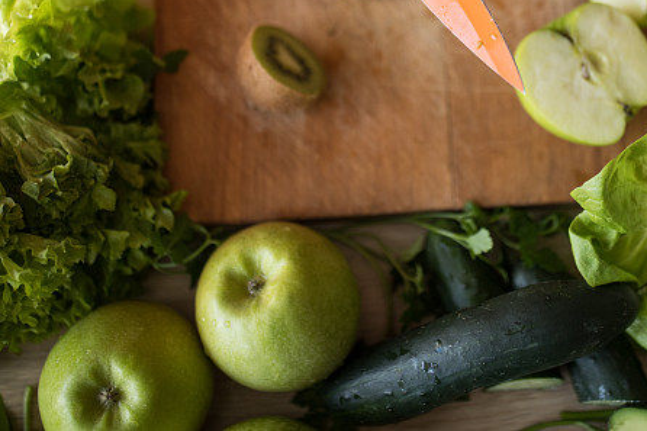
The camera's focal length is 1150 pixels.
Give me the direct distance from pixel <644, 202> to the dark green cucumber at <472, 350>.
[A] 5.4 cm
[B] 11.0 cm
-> B
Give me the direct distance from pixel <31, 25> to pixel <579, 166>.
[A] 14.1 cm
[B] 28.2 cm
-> B
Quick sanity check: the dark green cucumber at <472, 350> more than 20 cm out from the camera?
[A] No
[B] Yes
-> B
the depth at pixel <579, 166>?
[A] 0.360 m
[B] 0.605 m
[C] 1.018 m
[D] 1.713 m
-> B
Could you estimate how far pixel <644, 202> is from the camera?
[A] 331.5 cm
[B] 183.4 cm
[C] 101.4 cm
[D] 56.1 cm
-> D
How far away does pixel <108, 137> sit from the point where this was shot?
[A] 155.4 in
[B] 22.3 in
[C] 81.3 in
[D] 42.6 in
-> B
